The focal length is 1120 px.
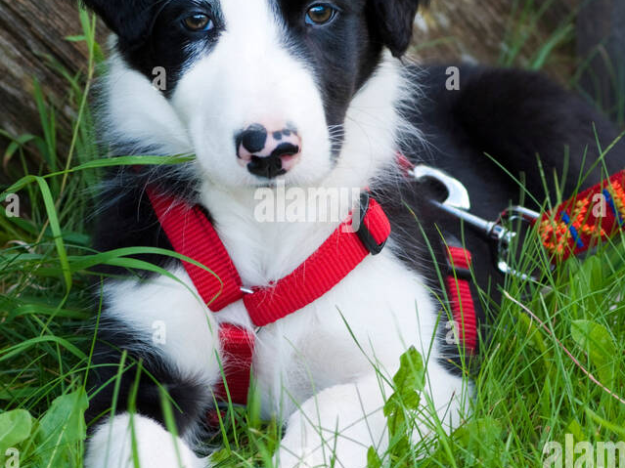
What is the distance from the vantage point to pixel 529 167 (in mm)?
3202

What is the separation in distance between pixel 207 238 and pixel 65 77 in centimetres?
101

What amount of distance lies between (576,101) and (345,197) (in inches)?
45.3

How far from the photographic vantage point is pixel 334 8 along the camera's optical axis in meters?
2.21

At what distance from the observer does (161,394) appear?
6.78 feet

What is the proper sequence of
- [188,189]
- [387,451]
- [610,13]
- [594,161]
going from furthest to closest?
[610,13], [594,161], [188,189], [387,451]

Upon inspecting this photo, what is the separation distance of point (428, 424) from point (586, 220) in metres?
0.83

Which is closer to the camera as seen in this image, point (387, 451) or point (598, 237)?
point (387, 451)

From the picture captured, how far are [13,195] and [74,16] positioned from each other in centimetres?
54

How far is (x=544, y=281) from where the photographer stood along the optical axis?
2.73 m

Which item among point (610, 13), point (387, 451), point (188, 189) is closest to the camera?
point (387, 451)

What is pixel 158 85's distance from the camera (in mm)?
2295

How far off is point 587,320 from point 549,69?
80.0 inches

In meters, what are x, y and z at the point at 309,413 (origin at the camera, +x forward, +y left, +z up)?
(2.18, 0.01, -0.35)

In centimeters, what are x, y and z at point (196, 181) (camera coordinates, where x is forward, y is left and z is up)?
(239, 25, 11)

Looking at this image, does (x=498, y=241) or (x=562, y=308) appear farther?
(x=498, y=241)

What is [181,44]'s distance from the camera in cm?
219

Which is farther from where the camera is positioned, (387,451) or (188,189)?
(188,189)

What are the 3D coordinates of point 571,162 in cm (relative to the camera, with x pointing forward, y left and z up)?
(317, -73, 20)

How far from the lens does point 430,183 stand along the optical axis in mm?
2908

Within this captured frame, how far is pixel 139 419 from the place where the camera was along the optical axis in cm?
208

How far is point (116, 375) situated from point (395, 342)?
581mm

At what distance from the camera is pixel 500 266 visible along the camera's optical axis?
261 centimetres
